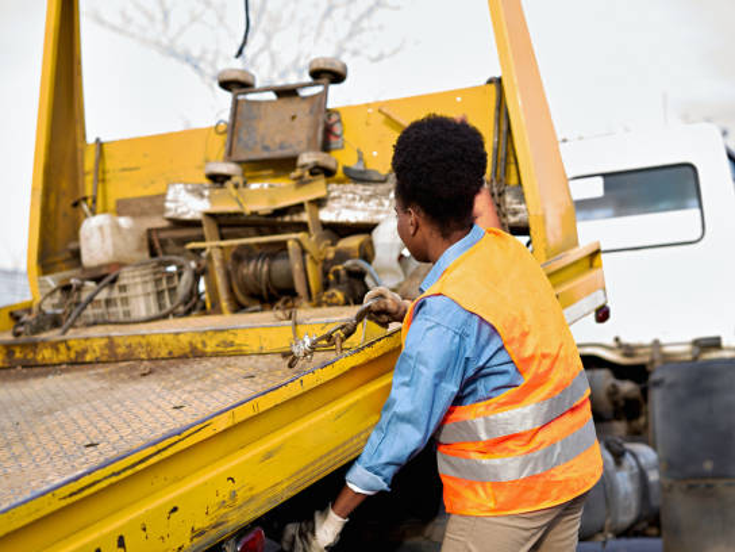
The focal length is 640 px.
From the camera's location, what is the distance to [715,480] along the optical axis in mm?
3568

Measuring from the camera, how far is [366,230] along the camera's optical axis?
343 cm

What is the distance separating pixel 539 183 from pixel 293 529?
1804mm

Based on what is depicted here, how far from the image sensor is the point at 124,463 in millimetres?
1098

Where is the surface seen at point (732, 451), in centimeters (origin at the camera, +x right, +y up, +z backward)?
(205, -98, -357)

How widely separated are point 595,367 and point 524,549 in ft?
10.6

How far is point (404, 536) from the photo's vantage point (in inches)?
86.2

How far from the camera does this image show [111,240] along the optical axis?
11.0ft

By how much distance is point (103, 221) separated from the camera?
3356 mm

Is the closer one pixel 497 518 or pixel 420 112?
pixel 497 518

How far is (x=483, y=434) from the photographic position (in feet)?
4.35

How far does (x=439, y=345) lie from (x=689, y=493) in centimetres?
307

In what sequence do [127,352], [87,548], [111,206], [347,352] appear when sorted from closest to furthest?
[87,548] < [347,352] < [127,352] < [111,206]

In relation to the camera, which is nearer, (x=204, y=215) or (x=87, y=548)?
(x=87, y=548)

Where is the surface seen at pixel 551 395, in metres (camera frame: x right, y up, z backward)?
(0.39, -0.25, -1.34)

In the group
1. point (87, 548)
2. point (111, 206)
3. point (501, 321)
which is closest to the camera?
point (87, 548)

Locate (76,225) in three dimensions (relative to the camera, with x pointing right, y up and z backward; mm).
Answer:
(-1714, 298, -3763)

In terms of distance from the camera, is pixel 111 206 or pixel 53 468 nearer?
pixel 53 468

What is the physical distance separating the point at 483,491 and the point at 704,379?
2945 millimetres

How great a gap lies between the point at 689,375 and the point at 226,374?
3.03 metres

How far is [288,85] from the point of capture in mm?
3783

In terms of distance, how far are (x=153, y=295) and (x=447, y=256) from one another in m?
2.09

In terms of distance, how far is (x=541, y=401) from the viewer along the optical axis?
4.35 feet
